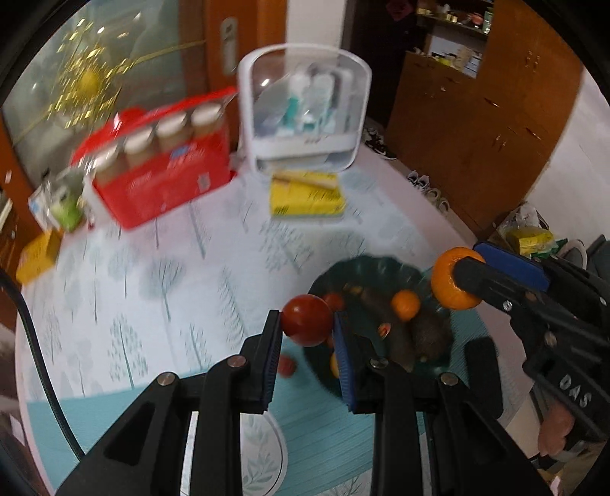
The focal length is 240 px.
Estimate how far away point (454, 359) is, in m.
0.296
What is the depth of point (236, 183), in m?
0.495
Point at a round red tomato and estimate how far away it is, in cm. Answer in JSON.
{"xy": [307, 319], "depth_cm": 11.1}
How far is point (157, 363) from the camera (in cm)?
27.0
